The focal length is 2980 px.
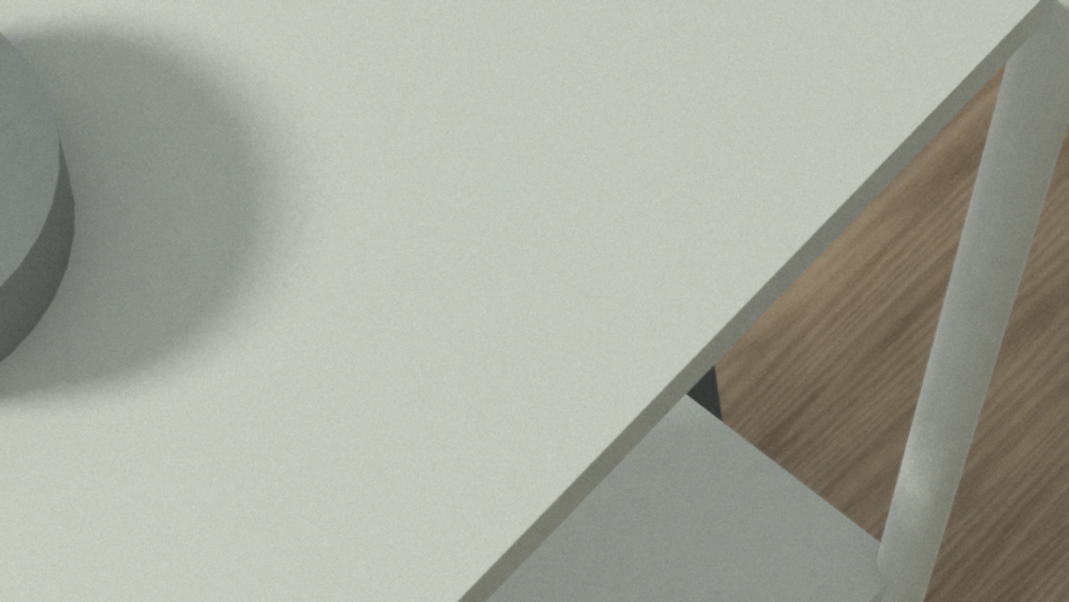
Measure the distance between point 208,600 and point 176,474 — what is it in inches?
0.86

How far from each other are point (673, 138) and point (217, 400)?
3.45 inches

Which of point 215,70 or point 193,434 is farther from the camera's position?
point 215,70

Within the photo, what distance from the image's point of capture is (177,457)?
1.517 ft

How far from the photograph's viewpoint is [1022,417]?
51.42 inches

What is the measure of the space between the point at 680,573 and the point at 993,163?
0.193 metres

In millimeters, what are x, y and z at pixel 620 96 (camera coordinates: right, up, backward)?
(14, 34, -496)

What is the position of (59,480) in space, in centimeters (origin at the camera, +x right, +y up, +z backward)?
(-7.3, -2.8, -46.0)

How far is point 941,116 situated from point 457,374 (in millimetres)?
97

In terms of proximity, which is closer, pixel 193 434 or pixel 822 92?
pixel 193 434

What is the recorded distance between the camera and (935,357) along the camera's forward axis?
0.628 m

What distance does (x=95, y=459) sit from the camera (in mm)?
462

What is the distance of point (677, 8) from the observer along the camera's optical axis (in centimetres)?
50.5

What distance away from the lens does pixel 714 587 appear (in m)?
0.719

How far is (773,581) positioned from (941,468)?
7.2 cm

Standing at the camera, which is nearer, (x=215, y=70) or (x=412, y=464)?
(x=412, y=464)

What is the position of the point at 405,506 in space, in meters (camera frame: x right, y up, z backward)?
(-0.020, -0.032, -0.458)

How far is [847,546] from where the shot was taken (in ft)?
2.377

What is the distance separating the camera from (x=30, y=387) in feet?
1.536

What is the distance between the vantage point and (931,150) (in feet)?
4.508

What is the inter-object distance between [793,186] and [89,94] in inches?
4.64
